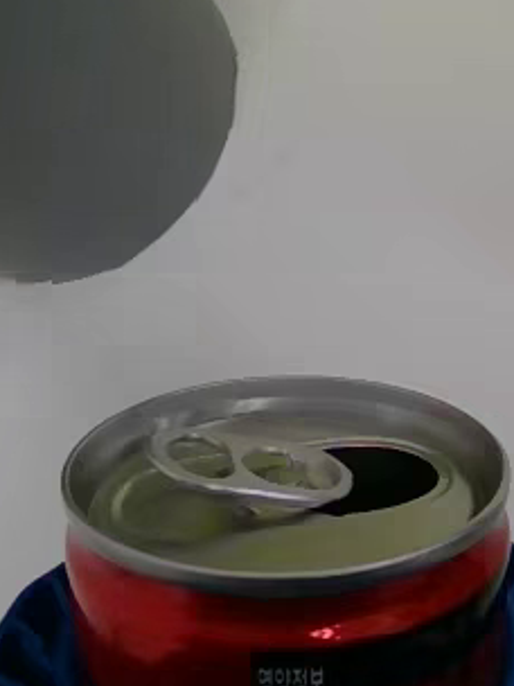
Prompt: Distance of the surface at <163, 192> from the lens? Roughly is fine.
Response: 13 inches

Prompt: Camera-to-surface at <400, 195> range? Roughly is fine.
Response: 13 inches

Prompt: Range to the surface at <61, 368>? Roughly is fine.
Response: 14 inches

